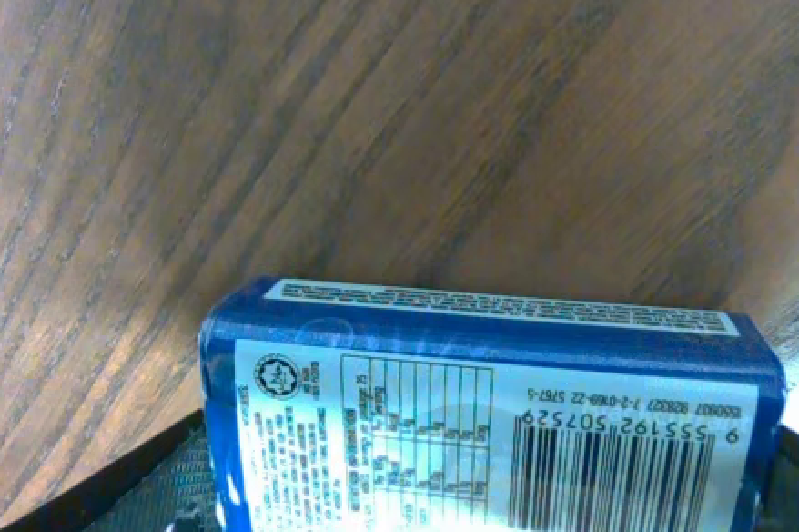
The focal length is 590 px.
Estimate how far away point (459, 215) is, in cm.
9.3
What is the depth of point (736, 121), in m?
0.082
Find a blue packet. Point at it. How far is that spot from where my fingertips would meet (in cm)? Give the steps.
Where the fingertips would meet: at (462, 454), depth: about 9.5 cm
Blue packet: at (488, 414), depth: about 7.6 cm
Ahead = object depth - fingertip depth = 7.6 - 9.5 = -1.9 cm
Right of the fingertips: about 0.3 cm
Down from the fingertips: about -1.2 cm
Distance = sqrt(ahead^2 + right^2 + down^2) = sqrt((-1.9)^2 + 0.3^2 + (-1.2)^2) = 2.3 cm
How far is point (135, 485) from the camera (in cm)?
7.0
